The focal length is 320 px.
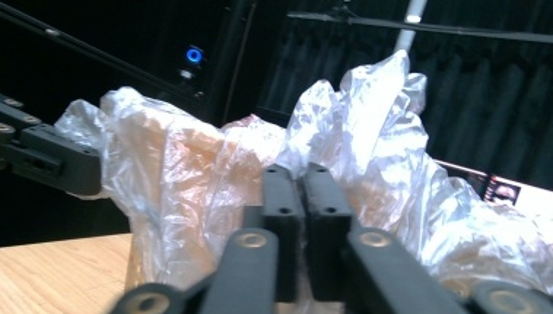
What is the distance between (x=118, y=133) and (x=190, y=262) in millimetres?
77

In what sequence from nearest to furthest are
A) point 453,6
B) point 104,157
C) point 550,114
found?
point 104,157 → point 550,114 → point 453,6

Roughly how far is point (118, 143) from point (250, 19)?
5.054 feet

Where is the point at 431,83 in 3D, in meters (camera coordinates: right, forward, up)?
(0.994, 2.078, 0.469)

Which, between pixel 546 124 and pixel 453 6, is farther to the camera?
pixel 453 6

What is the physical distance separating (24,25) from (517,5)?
2.413m

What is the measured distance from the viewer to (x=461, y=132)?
6.538 ft

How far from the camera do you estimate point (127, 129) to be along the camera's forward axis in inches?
6.22

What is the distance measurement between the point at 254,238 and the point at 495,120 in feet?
7.508

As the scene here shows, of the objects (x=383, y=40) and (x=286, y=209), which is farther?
(x=383, y=40)

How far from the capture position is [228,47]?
4.964 feet

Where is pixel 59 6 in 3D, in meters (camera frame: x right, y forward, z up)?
(-0.674, 0.962, 0.466)

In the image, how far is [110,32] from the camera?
1.113 m

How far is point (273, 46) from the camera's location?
5.650ft

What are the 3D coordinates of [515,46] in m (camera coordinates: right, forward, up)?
(1.402, 1.909, 0.650)

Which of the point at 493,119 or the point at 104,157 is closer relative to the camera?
the point at 104,157

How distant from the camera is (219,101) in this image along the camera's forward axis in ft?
5.147

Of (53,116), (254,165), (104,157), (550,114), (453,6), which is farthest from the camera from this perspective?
(453,6)

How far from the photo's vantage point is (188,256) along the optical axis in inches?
5.21

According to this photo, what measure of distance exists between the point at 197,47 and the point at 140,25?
0.287 m

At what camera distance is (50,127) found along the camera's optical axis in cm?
17.4

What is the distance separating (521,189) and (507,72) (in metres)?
0.701

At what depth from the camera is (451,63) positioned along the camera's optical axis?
203.6 cm
